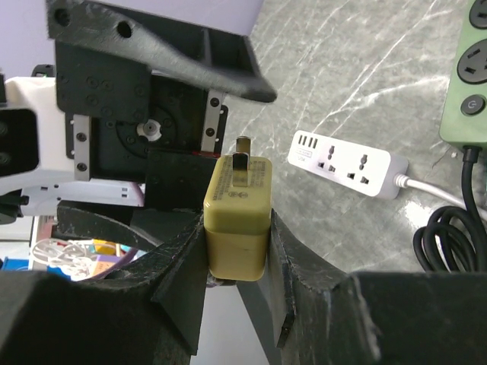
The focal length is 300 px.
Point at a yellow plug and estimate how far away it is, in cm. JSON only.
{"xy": [237, 199], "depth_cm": 11.6}
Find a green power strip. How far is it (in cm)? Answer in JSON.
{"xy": [464, 121], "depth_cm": 24.0}
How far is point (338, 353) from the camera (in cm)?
2.8
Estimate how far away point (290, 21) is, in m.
0.527
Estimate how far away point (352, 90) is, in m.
0.385
